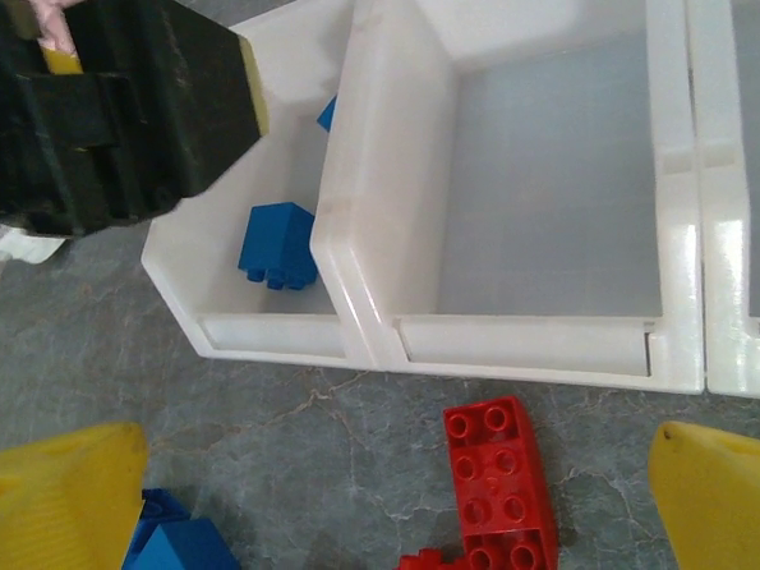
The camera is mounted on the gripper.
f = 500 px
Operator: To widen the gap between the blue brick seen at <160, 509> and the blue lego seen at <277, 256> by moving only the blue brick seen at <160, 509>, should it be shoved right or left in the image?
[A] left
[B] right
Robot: [A] left
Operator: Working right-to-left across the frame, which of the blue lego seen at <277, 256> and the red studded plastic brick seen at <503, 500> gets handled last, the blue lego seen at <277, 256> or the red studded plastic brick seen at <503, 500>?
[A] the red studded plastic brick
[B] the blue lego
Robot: [B] the blue lego
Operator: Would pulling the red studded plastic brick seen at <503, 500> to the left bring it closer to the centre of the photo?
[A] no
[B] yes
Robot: [B] yes
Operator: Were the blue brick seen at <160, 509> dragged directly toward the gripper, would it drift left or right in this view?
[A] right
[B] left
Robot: [A] right
